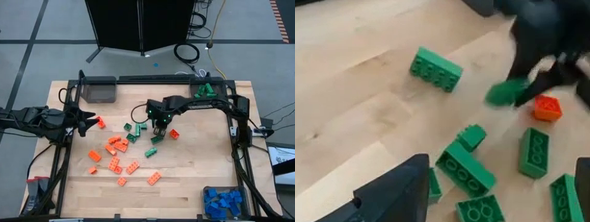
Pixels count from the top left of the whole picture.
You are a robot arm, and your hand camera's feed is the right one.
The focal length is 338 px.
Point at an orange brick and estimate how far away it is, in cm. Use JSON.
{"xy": [548, 108], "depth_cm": 50.2}
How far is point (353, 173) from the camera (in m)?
0.33
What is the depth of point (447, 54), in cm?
50.8
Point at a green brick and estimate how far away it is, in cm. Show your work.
Position in the image: (506, 92)
Edges: (486, 94), (523, 91)
Size in pixels = sqrt((523 - 486)**2 + (94 - 91)**2) = 37 px
Actual size ~ 4.8 cm
Distance from the camera = focal length * actual size / size in pixels = 338 * 4.8 / 37 = 43.8 cm
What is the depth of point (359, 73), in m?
0.41
